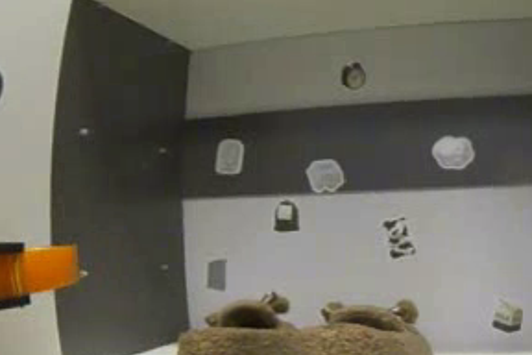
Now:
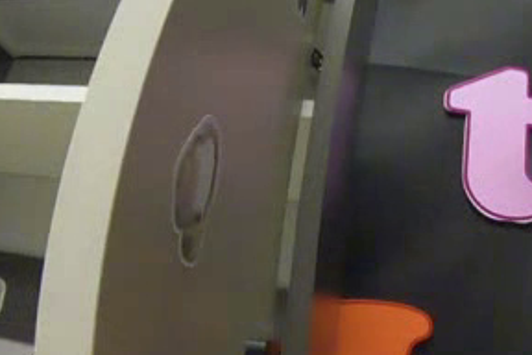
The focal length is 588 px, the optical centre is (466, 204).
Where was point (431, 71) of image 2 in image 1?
out of view
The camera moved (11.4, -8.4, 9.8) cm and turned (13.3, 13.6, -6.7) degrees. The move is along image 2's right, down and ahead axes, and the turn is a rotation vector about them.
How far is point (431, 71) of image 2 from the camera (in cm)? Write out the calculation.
Same point in image 1: out of view, so can't triangulate
Depth: about 88.0 cm
